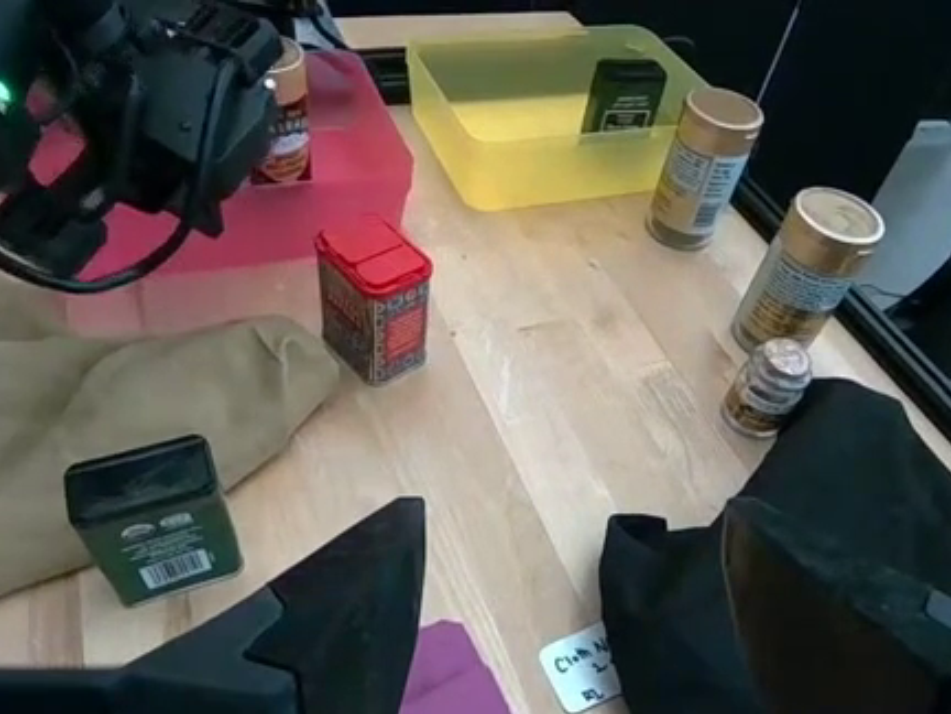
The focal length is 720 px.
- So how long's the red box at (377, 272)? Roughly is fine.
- Approx. 101 millimeters.
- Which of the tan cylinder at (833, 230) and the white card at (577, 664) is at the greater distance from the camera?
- The tan cylinder.
